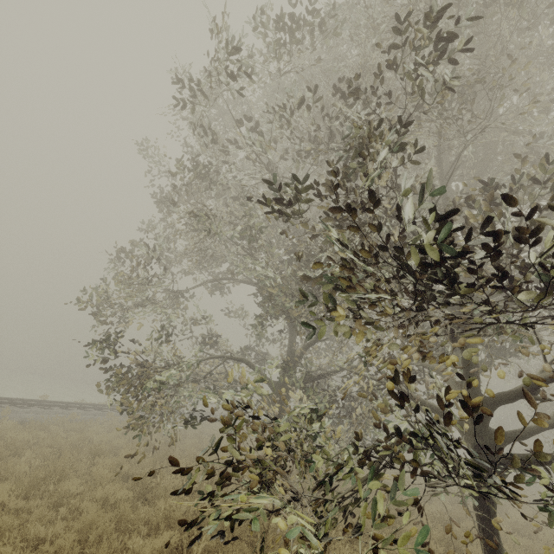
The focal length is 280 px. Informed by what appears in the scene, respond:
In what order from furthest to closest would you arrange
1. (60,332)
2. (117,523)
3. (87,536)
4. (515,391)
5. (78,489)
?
(60,332) → (78,489) → (117,523) → (87,536) → (515,391)

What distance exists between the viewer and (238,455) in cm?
313

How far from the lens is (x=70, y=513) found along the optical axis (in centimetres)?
600

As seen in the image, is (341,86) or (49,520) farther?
(341,86)

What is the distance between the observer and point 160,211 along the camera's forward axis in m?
11.5

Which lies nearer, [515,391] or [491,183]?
[491,183]

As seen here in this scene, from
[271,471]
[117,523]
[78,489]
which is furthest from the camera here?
[78,489]

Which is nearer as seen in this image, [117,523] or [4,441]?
[117,523]

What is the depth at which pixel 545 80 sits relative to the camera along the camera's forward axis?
6547mm

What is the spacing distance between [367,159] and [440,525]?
11122 millimetres

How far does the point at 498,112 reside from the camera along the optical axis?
816 centimetres

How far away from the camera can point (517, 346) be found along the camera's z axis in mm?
8375

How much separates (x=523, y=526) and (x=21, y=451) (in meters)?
17.1

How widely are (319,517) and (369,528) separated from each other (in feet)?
16.2

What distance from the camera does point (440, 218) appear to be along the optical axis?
221 cm

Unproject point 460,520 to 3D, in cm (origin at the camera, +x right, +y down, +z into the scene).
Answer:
(677, 902, 1025)

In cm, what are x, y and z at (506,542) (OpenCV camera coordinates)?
(736, 849, 887)

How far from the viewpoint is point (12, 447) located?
8664 mm

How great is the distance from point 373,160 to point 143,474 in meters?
9.59

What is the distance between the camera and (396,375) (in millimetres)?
3078

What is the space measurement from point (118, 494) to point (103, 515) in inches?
65.5

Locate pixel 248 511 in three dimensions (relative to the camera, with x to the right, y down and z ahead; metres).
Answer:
(-0.22, 1.76, 2.09)
